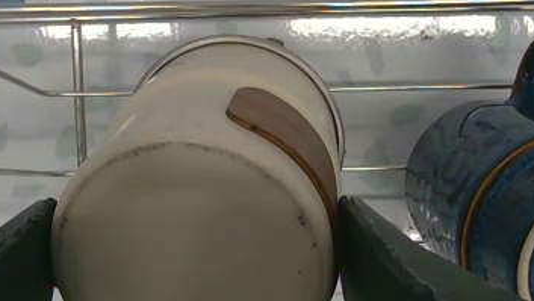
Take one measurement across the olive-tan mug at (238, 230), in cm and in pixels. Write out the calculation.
Physical span ~ 5.9 cm
Opposite edges: (106, 137), (332, 296)
Span in the image = sqrt((332 - 106)**2 + (296 - 137)**2) = 276 px
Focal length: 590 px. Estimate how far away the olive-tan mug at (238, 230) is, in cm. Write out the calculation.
Distance from the camera = focal length * physical span / span in the image = 590 * 5.9 / 276 = 12.6 cm
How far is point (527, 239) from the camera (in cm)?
13.7
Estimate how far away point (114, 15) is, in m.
0.240
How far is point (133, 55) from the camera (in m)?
0.242
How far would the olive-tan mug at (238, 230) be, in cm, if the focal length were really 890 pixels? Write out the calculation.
Distance from the camera = focal length * physical span / span in the image = 890 * 5.9 / 276 = 19.0 cm
